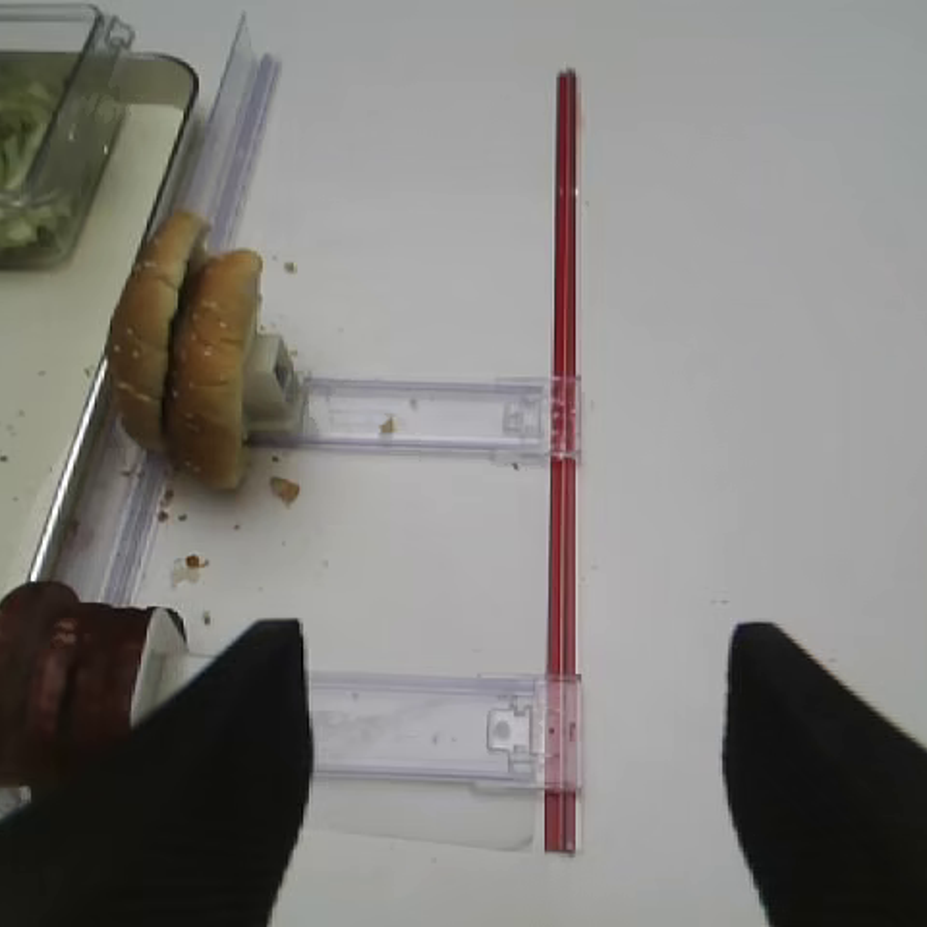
Quick sanity check: is the pale bun at (141, 323) closer than 98 mm to the end effector tips?
(A) Yes
(B) No
Answer: (B)
Determine the left-right offset of the red strip from the fingertips.
Answer: right 14 mm
Give me the depth of the red strip.
(A) 127 mm
(B) 199 mm
(C) 312 mm
(D) 491 mm
Answer: (C)
Would the jaws have to travel up or down in the wrist-cam image to be aimed directly at the red strip?
(A) up
(B) down
Answer: (B)
